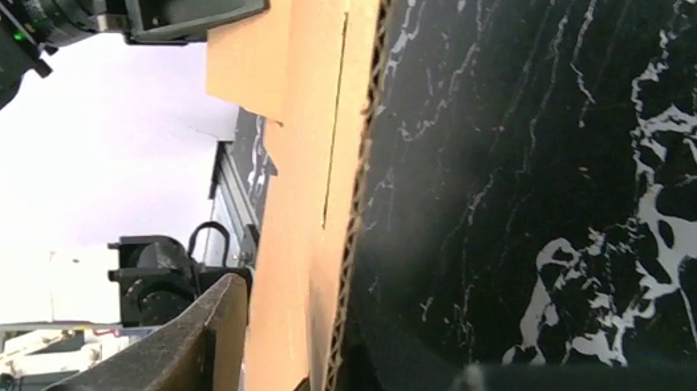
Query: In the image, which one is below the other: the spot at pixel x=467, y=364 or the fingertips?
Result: the spot at pixel x=467, y=364
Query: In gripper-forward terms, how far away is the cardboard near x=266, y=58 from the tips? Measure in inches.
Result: about 7.6 inches
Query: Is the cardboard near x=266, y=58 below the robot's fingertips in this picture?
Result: no
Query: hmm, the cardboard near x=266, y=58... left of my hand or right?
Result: left
